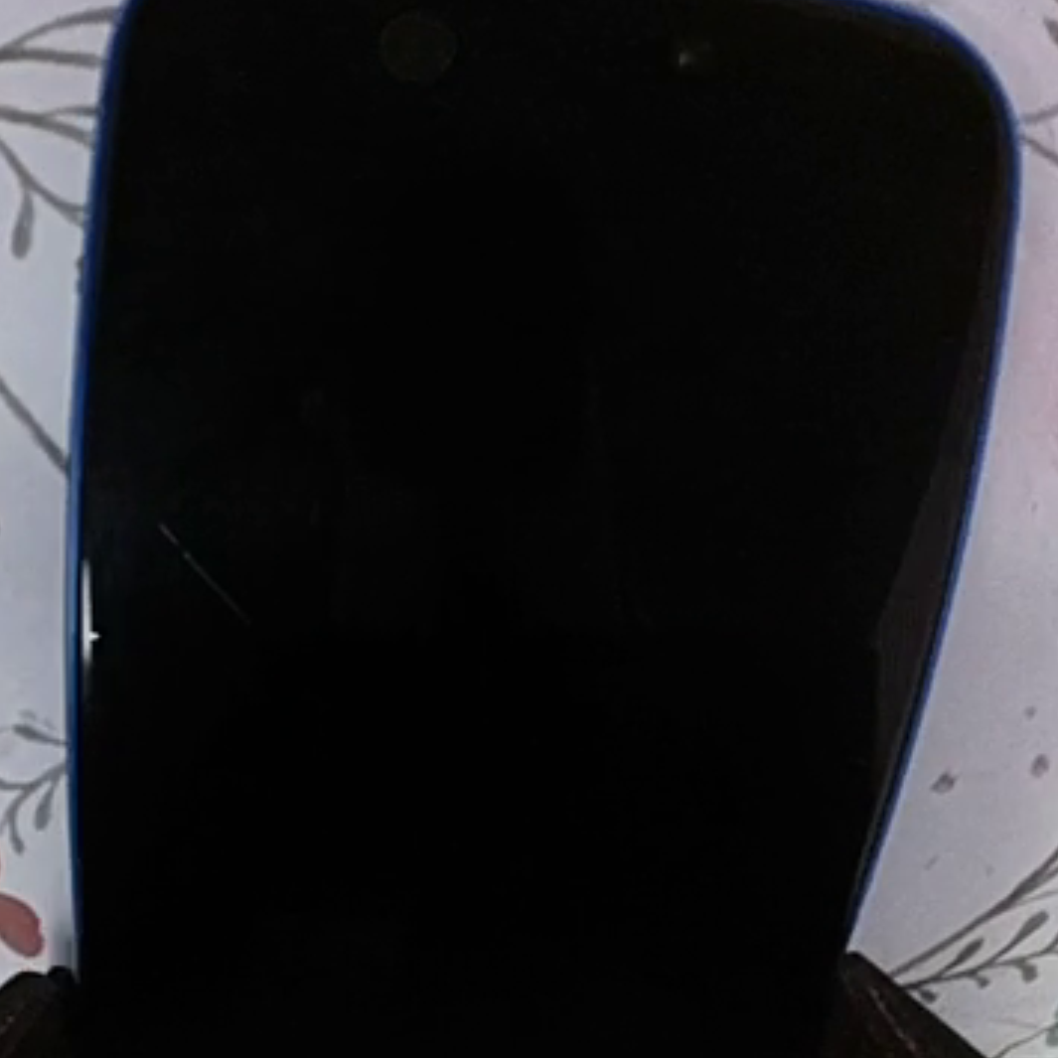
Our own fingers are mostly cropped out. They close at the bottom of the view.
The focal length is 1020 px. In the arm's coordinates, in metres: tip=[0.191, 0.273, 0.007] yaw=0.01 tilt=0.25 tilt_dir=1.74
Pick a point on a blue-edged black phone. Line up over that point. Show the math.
Blue-edged black phone: pixel (537, 573)
Spot straight below the gripper: (434, 1027)
Gap right in the picture ~ 0.009 m
Gap up in the picture ~ 0.048 m
Picture right, in the arm's axes = (cos(yaw), sin(yaw)) = (cos(0.01), sin(0.01)) = (1.000, 0.010)
Picture up, in the arm's axes = (-sin(yaw), cos(yaw)) = (-0.010, 1.000)
Move = gap right * picture right + gap up * picture up = 0.009 * (1.000, 0.010) + 0.048 * (-0.010, 1.000) = (0.009, 0.048) m
New position = tip + move = (0.191, 0.273) + (0.009, 0.048) = (0.200, 0.321) m
Length of the move = sqrt(0.009**2 + 0.048**2) = 0.049 m
Already lined up (within 0.02 m)? 0.049 >= 0.02, so no
